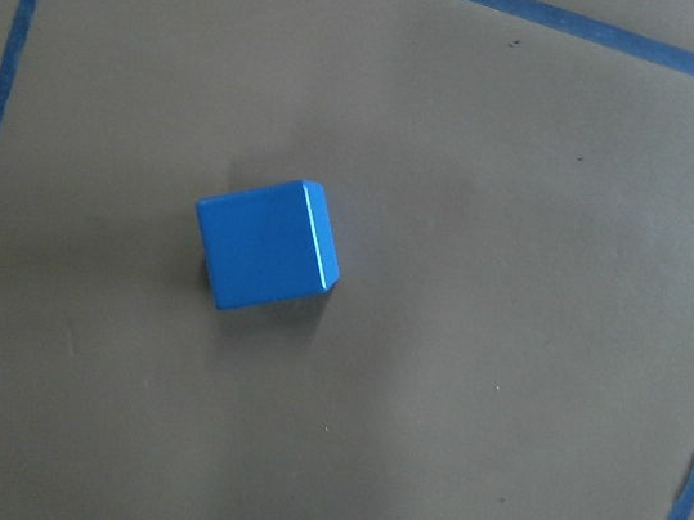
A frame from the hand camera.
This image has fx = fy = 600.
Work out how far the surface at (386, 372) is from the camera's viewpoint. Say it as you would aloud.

thirty-one centimetres

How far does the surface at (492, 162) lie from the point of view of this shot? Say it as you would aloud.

twenty-nine centimetres

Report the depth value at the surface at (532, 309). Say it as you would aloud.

thirty centimetres

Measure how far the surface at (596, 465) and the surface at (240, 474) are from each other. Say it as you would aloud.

eighteen centimetres

